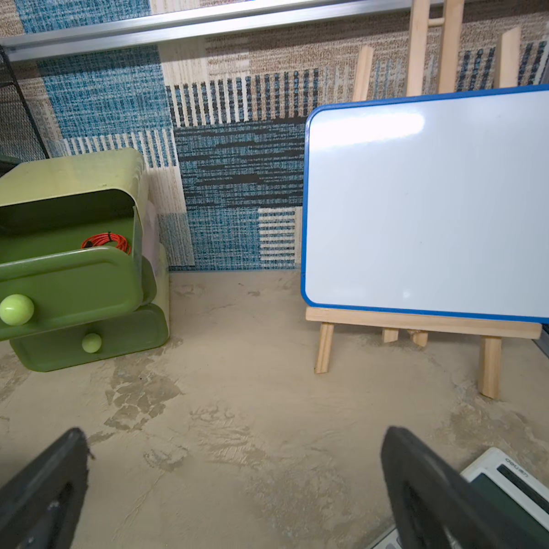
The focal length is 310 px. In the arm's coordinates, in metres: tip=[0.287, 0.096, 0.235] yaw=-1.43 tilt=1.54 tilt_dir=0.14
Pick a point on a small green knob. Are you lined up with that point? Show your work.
Small green knob: at (17, 307)
Where the gripper would land, going straight down: below the image
Gap right in the image ≈ -0.188 m
Gap up in the image ≈ 0.150 m
Image right, in the arm's axes = (cos(yaw), sin(yaw)) = (cos(-1.43), sin(-1.43)) = (0.140, -0.990)
Image up, in the arm's axes = (-sin(yaw), cos(yaw)) = (0.990, 0.140)
Move = gap right * image right + gap up * image up = -0.188 * (0.140, -0.990) + 0.150 * (0.990, 0.140) = (0.122, 0.207) m
Goal = tip + move = (0.287, 0.096) + (0.122, 0.207) = (0.409, 0.303) m
Distance to move = sqrt(0.122^2 + 0.207^2) = 0.240 m
Lined up (within 0.02 m)? 0.240 >= 0.02, so no
